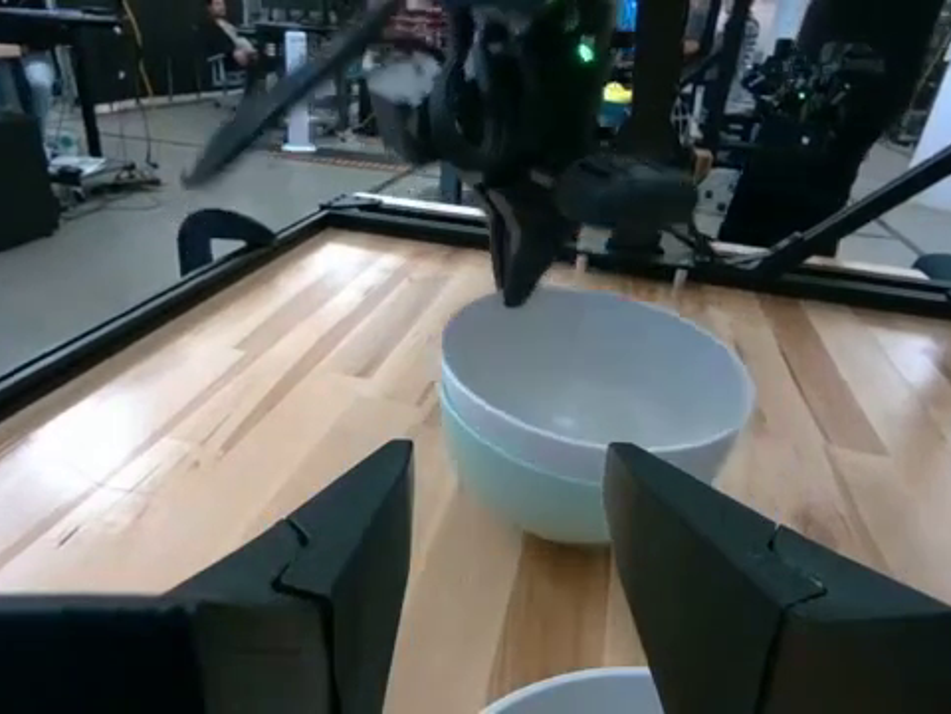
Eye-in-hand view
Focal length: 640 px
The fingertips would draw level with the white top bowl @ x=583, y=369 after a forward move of 24 cm.
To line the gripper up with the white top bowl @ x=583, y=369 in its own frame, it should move 6 cm to the right and 7 cm down.
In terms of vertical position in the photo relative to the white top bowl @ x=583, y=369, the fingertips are further down.
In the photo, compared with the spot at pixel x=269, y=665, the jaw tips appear higher.
